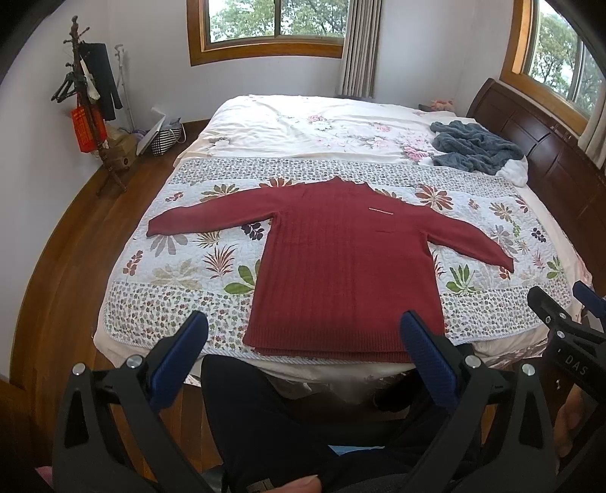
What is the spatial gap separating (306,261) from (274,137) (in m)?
0.763

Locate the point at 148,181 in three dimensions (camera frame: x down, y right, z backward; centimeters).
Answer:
(-59.2, -134.9, -162.2)

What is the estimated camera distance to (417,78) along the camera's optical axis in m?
1.583

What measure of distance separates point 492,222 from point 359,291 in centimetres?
68.0

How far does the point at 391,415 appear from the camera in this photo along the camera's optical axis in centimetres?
70.9

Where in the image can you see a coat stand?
(87, 106)

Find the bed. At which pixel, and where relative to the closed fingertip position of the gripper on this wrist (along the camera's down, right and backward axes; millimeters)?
(159, 303), offset (94, -346, -338)

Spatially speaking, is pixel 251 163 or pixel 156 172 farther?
pixel 156 172

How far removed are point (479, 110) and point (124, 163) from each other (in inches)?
129.68

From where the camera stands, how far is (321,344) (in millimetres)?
454

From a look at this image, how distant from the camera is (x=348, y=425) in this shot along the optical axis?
0.416m

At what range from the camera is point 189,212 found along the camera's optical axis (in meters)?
0.673

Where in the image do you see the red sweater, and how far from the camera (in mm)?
(341, 273), 565 mm

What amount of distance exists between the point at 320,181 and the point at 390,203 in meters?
0.264

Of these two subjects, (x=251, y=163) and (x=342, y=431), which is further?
(x=251, y=163)

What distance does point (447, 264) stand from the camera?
60.2cm

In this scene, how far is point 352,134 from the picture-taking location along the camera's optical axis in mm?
1118

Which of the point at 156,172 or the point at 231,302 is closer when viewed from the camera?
the point at 231,302

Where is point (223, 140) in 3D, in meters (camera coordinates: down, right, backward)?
(-0.547, -0.404, -1.025)

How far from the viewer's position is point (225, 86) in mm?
1739
